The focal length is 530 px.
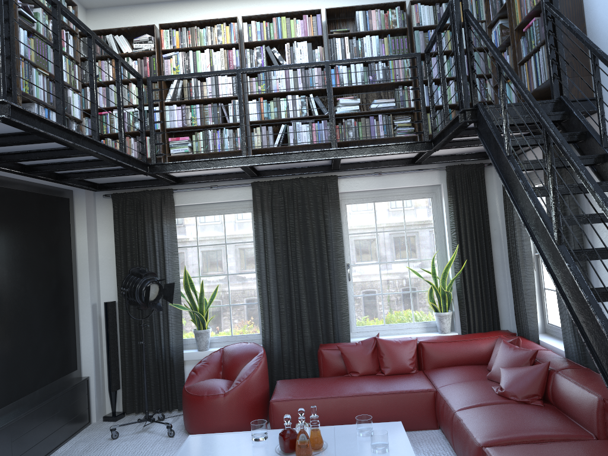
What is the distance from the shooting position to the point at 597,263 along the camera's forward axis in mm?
3863

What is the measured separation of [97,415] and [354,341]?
2.80 m

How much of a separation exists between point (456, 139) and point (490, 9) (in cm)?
133

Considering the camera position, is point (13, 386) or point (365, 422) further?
point (13, 386)

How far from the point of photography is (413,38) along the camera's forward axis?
5537 mm

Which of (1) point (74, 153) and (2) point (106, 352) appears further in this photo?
(2) point (106, 352)

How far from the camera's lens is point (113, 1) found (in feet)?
19.3

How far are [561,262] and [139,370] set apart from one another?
15.0 ft

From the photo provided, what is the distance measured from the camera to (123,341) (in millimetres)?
5658

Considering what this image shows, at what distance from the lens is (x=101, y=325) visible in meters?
5.75

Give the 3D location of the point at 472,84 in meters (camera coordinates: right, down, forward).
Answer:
(1.19, -0.86, 3.69)

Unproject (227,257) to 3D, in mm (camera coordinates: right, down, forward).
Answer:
(-860, 565, 5884)

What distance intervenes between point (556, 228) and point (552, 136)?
0.44m

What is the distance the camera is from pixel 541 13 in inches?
153

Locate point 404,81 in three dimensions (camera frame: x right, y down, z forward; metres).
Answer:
(1.05, -1.31, 5.51)

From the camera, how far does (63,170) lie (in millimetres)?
4398

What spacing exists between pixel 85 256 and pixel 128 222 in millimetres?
560

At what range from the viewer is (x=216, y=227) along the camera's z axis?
593 cm

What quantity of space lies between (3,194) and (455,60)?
376cm

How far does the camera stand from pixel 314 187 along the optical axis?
5663 mm

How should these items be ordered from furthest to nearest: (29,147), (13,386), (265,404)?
(265,404) → (13,386) → (29,147)

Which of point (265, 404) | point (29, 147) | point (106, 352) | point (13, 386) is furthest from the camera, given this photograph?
point (106, 352)

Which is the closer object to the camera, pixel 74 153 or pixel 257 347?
pixel 74 153
